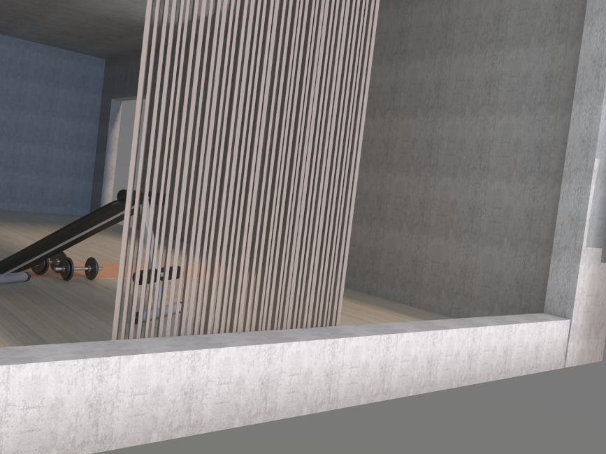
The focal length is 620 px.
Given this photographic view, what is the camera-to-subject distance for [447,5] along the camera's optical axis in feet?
17.0

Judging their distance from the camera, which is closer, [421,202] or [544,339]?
[544,339]

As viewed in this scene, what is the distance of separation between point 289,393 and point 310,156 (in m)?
0.99

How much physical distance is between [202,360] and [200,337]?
0.17 meters

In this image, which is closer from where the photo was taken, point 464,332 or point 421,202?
point 464,332

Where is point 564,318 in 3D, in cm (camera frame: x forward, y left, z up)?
(392, -166, -58)

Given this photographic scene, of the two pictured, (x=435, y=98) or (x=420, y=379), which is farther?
(x=435, y=98)

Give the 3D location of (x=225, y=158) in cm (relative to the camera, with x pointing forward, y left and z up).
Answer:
(242, 30, 27)

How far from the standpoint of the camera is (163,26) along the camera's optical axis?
7.14ft

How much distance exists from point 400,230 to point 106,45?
252 inches

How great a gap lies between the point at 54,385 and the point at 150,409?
13.7 inches

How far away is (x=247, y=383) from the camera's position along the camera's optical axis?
7.65 feet

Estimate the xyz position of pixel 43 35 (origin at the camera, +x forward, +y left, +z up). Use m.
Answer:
(9.45, 3.94, 2.92)

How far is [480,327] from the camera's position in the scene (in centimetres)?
327

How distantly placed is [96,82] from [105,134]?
952 mm

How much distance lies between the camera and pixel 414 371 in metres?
2.95

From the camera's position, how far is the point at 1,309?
11.5 ft

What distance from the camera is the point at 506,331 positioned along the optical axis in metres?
3.43

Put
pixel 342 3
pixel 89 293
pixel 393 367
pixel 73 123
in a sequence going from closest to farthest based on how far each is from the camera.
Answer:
pixel 342 3
pixel 393 367
pixel 89 293
pixel 73 123

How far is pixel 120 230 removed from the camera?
8.95 metres

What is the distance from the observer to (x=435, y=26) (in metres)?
5.26

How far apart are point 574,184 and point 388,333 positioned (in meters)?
1.89

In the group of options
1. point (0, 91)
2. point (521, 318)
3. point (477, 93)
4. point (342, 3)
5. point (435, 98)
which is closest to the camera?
point (342, 3)
